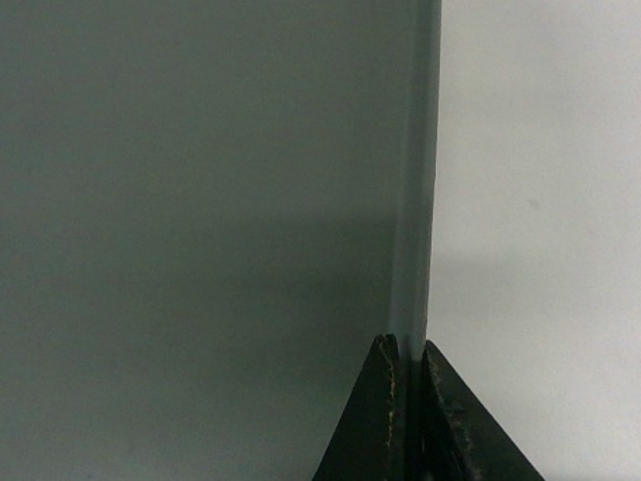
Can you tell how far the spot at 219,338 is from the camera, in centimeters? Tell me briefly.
Roughly 12.0 cm.
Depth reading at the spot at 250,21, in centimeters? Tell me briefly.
15.7 cm from the camera.
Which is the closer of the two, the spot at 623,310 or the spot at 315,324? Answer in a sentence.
The spot at 315,324 is nearer.
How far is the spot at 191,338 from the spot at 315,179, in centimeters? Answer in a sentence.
It comes to 4.4 cm.
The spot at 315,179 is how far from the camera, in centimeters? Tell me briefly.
About 12.8 cm.
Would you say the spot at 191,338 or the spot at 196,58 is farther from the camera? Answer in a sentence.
My answer is the spot at 196,58.
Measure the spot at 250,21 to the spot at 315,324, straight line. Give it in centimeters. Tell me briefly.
approx 9.1 cm
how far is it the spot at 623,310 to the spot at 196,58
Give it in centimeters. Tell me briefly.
16.3 cm
